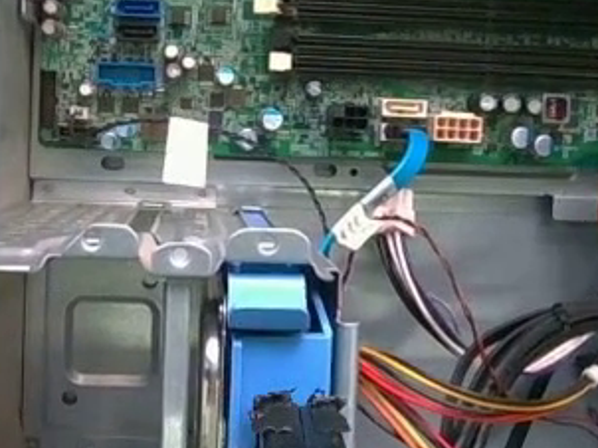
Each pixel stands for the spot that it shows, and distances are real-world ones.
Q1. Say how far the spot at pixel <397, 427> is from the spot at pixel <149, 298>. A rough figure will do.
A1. approx 11 centimetres

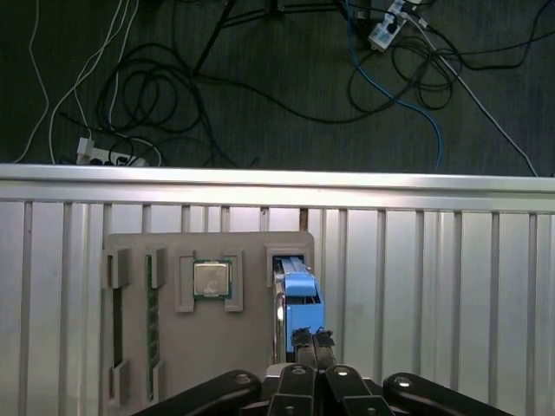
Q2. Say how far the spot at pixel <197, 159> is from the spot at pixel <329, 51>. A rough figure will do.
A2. approx 59 centimetres

